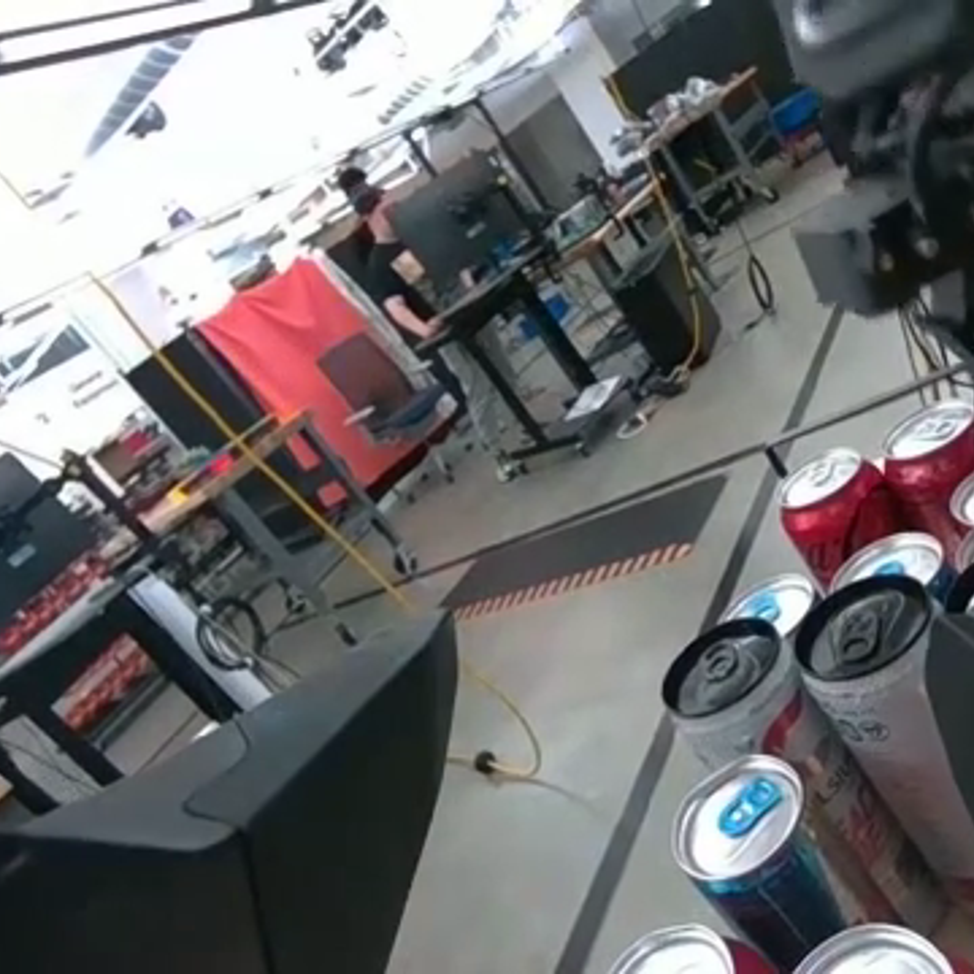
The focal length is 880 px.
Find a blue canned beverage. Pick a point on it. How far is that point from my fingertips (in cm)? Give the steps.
Where the fingertips would meet: pixel (695, 648), depth ≈ 11.0 cm
Blue canned beverage: pixel (748, 853), depth ≈ 29.2 cm
Ahead = object depth - fingertip depth = 29.2 - 11.0 = 18.2 cm
Right of the fingertips ≈ 3.5 cm
Down from the fingertips ≈ 10.1 cm
Total distance = √(ahead² + right² + down²) = √(18.2² + 3.5² + 10.1²) = 21.1 cm
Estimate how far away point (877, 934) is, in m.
0.252
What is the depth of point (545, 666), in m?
2.838
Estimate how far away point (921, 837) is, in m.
0.334
